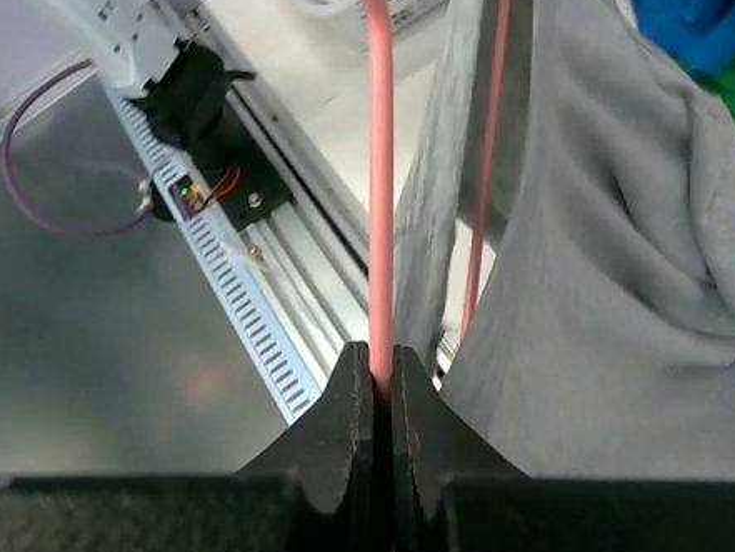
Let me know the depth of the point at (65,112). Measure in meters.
0.837 m
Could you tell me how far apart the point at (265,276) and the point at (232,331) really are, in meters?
0.062 m
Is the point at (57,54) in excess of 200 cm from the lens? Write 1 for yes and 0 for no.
0
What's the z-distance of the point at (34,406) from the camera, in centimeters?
67.1 cm
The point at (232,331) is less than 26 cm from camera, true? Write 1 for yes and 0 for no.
0
